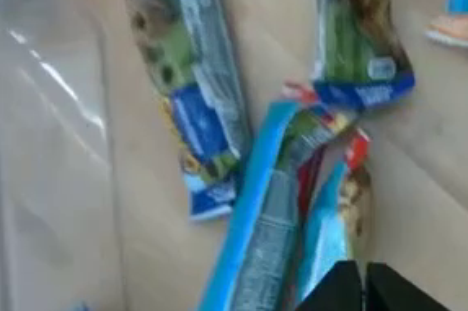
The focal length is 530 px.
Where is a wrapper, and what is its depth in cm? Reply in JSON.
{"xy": [175, 8], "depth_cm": 21.0}
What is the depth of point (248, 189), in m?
0.193
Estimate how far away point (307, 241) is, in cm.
19.8
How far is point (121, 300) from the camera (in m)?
0.229
